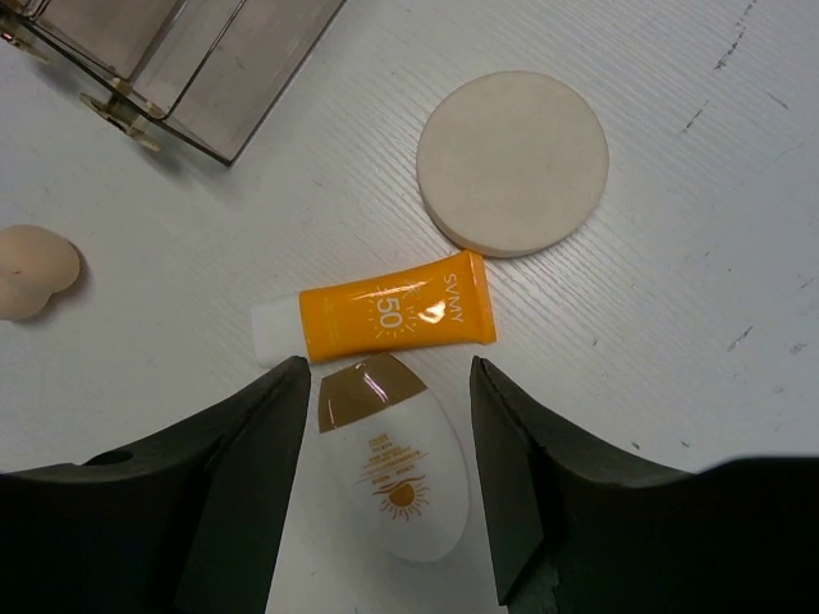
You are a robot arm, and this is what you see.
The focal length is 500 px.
When the wrist drifts left in the image from above the round cream puff at (512, 160), is it going toward or away from the orange-white tube at (384, 314)? toward
Suppose the round cream puff at (512, 160) leans over sideways onto the orange-white tube at (384, 314). Which side of the round cream puff at (512, 160) should be propped, right or left, camera's view? left
